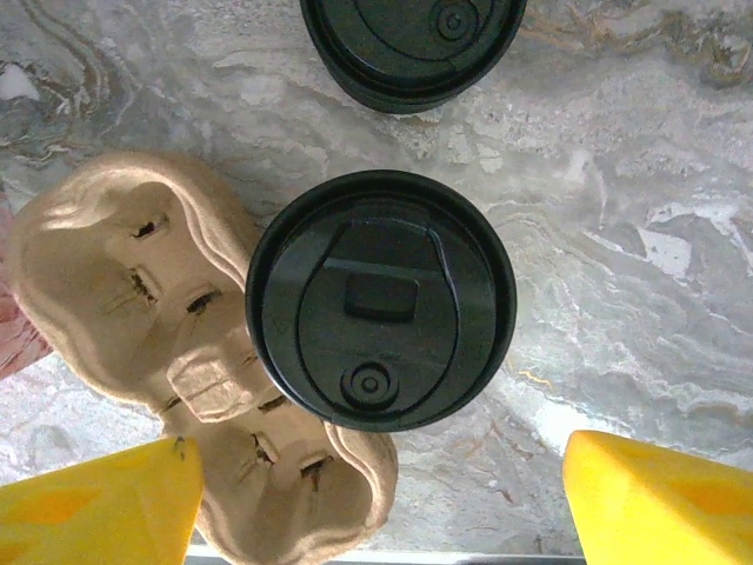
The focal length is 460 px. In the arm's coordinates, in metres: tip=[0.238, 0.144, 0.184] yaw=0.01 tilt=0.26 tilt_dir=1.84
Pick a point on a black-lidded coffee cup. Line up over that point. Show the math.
Black-lidded coffee cup: at (380, 300)
Spot straight below the gripper: (392, 366)
Error right in the image ≈ -0.003 m
Error up in the image ≈ 0.021 m
Image right, in the arm's axes = (cos(yaw), sin(yaw)) = (cos(0.01), sin(0.01)) = (1.000, 0.010)
Image up, in the arm's axes = (-sin(yaw), cos(yaw)) = (-0.010, 1.000)
Move = error right × image right + error up × image up = -0.003 × (1.000, 0.010) + 0.021 × (-0.010, 1.000) = (-0.003, 0.021) m
Target = tip + move = (0.238, 0.144) + (-0.003, 0.021) = (0.235, 0.165) m
Distance to move = √((-0.003)² + 0.021²) = 0.021 m
Already lined up (within 0.02 m)? 0.021 ≥ 0.02, so no
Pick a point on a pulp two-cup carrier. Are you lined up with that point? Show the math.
Pulp two-cup carrier: at (141, 294)
Spot straight below the gripper: (392, 366)
Error right in the image ≈ -0.134 m
Error up in the image ≈ 0.004 m
Image right, in the arm's axes = (cos(yaw), sin(yaw)) = (cos(0.01), sin(0.01)) = (1.000, 0.010)
Image up, in the arm's axes = (-sin(yaw), cos(yaw)) = (-0.010, 1.000)
Move = error right × image right + error up × image up = -0.134 × (1.000, 0.010) + 0.004 × (-0.010, 1.000) = (-0.134, 0.003) m
Target = tip + move = (0.238, 0.144) + (-0.134, 0.003) = (0.104, 0.147) m
Distance to move = √((-0.134)² + 0.003²) = 0.134 m
Lined up (within 0.02 m)? 0.134 ≥ 0.02, so no
